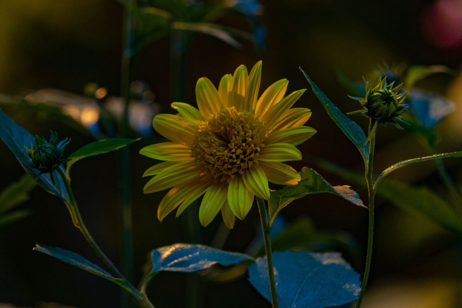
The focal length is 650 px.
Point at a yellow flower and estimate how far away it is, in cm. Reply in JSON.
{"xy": [227, 147], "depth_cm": 29.9}
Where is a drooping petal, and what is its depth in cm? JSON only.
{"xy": [172, 177], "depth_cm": 28.6}
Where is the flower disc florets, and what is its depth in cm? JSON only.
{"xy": [228, 143], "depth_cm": 29.7}
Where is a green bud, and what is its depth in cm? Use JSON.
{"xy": [382, 102], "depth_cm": 25.7}
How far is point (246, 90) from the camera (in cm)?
28.8
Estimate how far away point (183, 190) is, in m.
0.284
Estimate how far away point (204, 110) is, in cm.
30.2
